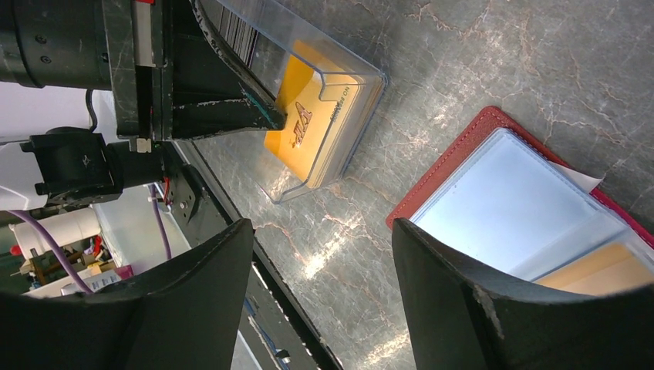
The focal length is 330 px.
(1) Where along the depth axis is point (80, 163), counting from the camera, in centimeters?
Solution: 37.7 cm.
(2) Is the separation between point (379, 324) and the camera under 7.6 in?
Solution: No.
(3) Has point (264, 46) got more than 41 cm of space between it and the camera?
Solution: No.
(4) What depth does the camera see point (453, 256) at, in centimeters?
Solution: 9.8 cm.
